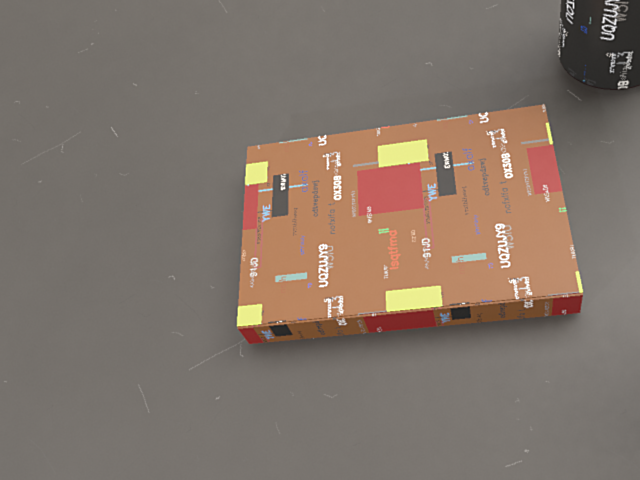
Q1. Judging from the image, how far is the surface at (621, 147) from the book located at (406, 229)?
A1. 136 millimetres

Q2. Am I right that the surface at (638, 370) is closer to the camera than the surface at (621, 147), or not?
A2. yes

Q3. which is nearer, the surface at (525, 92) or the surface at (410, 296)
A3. the surface at (410, 296)

